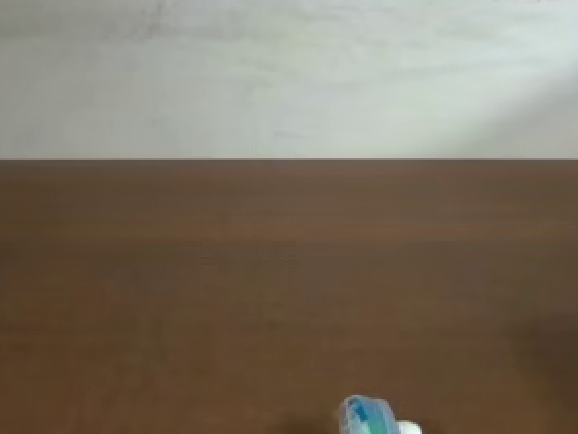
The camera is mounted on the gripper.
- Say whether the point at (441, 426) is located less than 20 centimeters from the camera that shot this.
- no
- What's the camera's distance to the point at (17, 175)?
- 62.2 centimeters
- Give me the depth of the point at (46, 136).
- 64.5 centimeters
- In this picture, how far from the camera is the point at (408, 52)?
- 58.7 centimeters
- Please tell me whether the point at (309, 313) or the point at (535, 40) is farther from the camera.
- the point at (535, 40)
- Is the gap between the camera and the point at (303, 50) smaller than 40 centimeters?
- no
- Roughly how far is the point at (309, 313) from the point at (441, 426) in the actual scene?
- 11.9 centimeters
